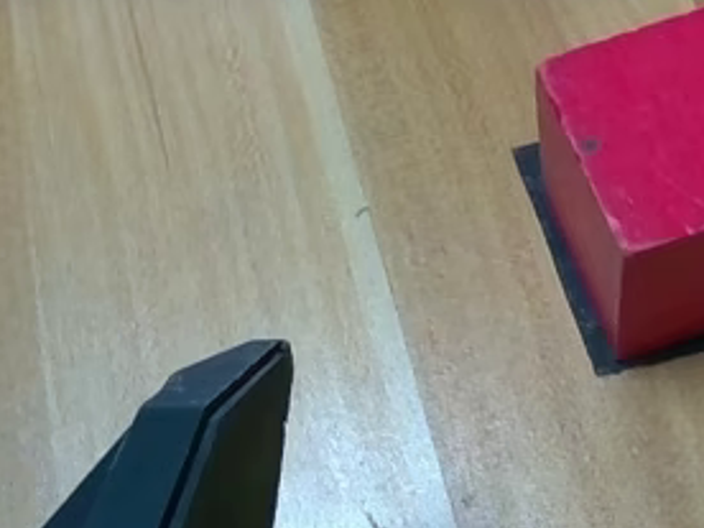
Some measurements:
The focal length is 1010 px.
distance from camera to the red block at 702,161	15.5 centimetres
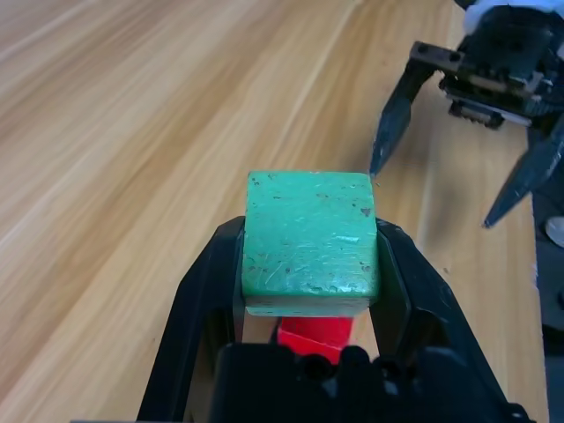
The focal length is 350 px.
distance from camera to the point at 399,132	23.5 centimetres
